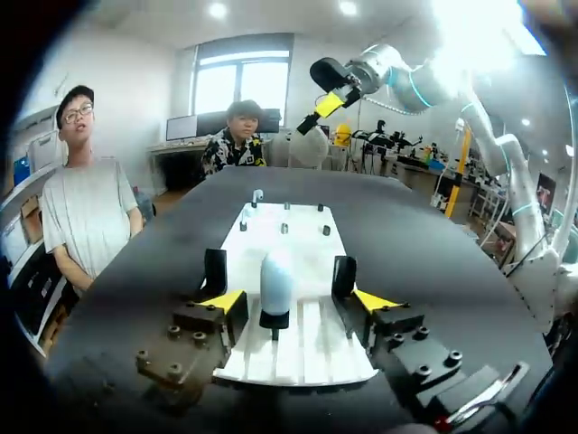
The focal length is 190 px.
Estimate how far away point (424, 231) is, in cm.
30.9
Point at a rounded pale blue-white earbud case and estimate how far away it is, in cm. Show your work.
Location: (275, 283)
Endpoints: (260, 281), (293, 281)
Size in pixels = 293 - 260 = 33 px
Actual size: about 2.2 cm
Distance = focal length * actual size / size in pixels = 190 * 2.2 / 33 = 12.7 cm
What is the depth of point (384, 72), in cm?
28.6
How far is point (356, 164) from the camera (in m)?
2.336
